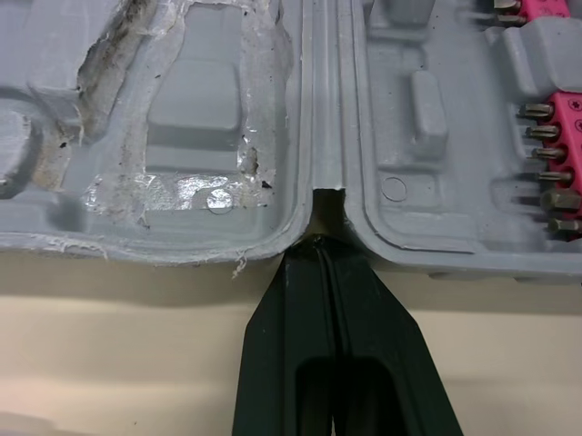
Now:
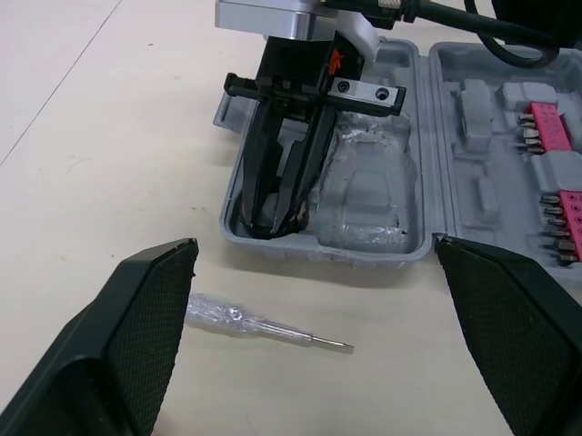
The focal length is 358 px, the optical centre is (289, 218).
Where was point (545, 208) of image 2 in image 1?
[527, 128]
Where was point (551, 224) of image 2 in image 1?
[537, 159]
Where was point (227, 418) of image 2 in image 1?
out of view
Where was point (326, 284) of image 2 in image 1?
[101, 304]
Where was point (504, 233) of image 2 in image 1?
[454, 179]
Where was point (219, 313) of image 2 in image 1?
out of view
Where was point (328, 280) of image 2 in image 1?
[108, 293]
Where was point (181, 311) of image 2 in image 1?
on the gripper
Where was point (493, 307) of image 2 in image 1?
on the gripper
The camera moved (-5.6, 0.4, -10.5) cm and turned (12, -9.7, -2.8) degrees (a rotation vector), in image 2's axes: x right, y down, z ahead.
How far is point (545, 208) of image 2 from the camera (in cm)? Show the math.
In image 1: (527, 128)
Lens distortion: too large to triangulate
Estimated depth: about 20.5 cm
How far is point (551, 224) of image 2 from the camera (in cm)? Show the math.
In image 1: (537, 159)
Lens distortion: too large to triangulate
Estimated depth: about 20.0 cm
